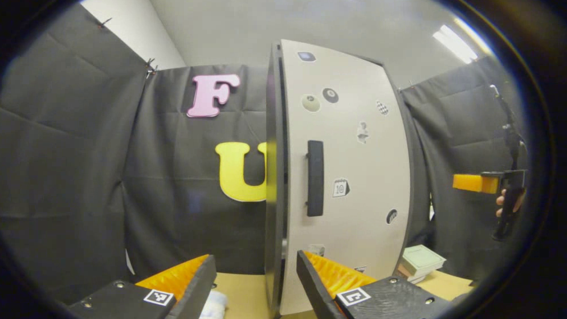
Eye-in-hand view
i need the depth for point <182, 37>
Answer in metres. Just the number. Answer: 1.703
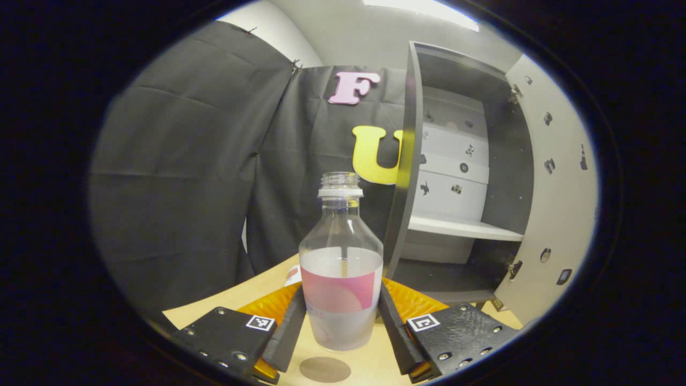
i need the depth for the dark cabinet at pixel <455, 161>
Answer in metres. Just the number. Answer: 0.565
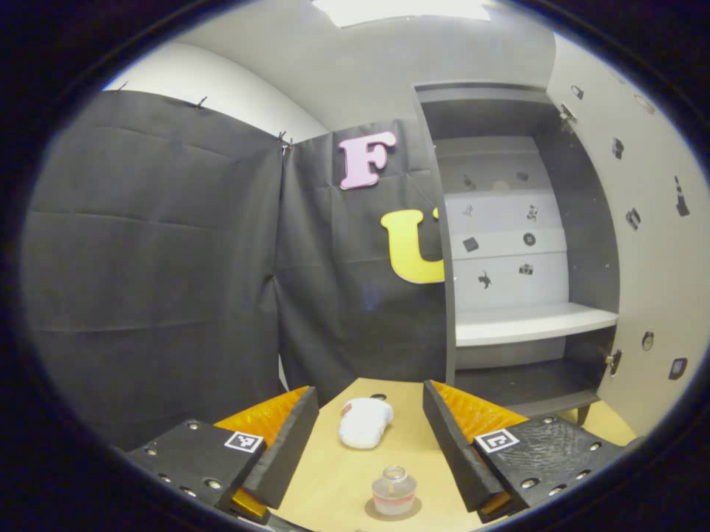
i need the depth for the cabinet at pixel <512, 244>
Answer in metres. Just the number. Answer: 0.601
